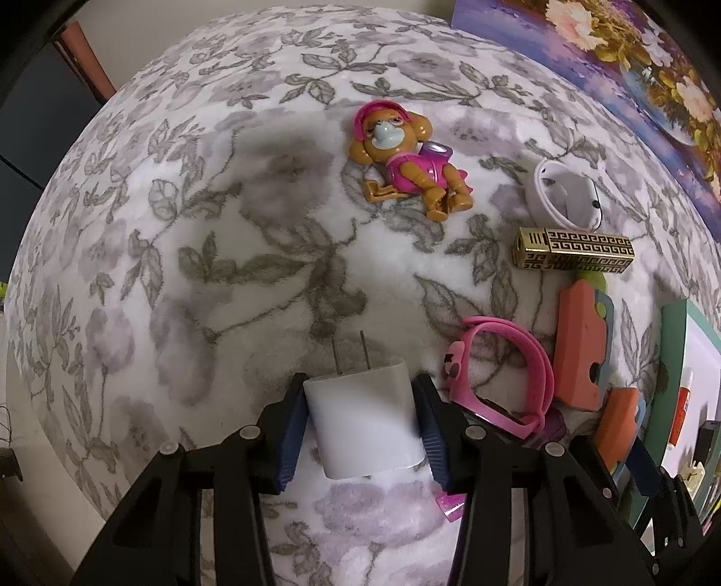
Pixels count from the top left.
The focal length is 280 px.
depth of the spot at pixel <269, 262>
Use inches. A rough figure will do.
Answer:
about 5 in
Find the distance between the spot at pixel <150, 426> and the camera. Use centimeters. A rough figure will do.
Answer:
about 12 cm
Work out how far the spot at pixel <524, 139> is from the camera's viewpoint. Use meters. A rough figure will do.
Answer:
about 0.15 m
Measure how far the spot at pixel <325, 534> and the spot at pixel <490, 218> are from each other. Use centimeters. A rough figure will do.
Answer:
about 20 cm
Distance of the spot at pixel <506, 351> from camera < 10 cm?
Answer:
nope
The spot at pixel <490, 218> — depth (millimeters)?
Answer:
about 143 mm
